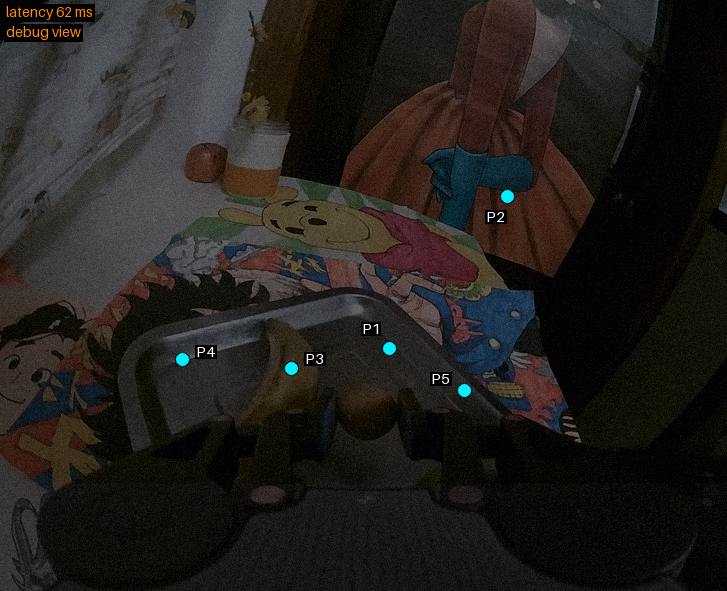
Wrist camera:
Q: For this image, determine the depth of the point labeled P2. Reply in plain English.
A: In this image, the depth of the point labeled P2 is roughly 69.0 cm.
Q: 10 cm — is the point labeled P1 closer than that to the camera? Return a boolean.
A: False
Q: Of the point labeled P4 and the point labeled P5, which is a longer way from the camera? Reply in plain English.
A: Between the point labeled P5 and the point labeled P4, the one that lies farther from the camera is the point labeled P5.
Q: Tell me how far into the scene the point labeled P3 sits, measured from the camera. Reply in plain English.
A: The distance between the camera and the point labeled P3 comes out to 17.0 cm.
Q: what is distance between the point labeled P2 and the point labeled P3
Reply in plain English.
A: The estimated distance from the point labeled P3 to the point labeled P2 is 70.2 cm.
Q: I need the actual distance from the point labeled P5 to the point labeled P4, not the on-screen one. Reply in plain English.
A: The point labeled P5 and the point labeled P4 sit about 18.2 cm from each other.
